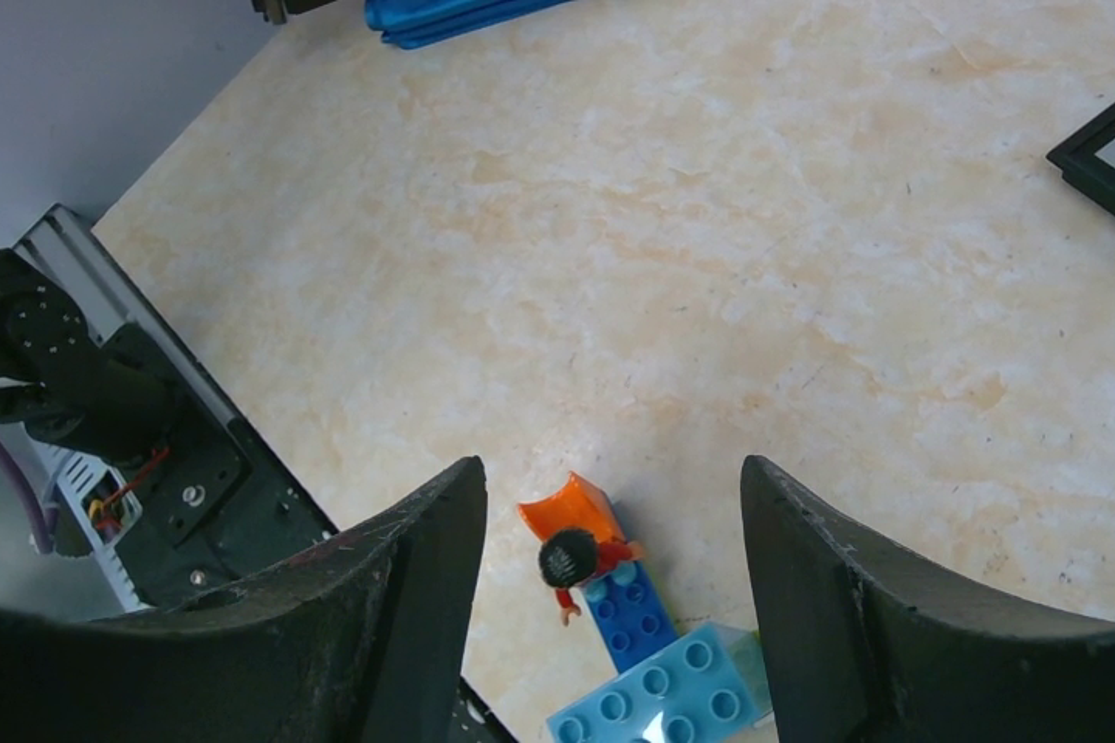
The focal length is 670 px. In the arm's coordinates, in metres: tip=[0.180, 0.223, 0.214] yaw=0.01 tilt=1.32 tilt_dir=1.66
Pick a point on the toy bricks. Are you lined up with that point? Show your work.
Toy bricks: pixel (655, 705)
Spot straight below the gripper: (741, 587)
Gap right in the image ≈ -0.014 m
Gap up in the image ≈ -0.049 m
Image right, in the arm's axes = (cos(yaw), sin(yaw)) = (cos(0.01), sin(0.01)) = (1.000, 0.010)
Image up, in the arm's axes = (-sin(yaw), cos(yaw)) = (-0.010, 1.000)
Move = gap right * image right + gap up * image up = -0.014 * (1.000, 0.010) + (-0.049) * (-0.010, 1.000) = (-0.014, -0.049) m
New position = tip + move = (0.180, 0.223) + (-0.014, -0.049) = (0.166, 0.174) m
Distance to move = sqrt((-0.014)^2 + (-0.049)^2) = 0.051 m
Lined up (within 0.02 m)? 0.051 >= 0.02, so no
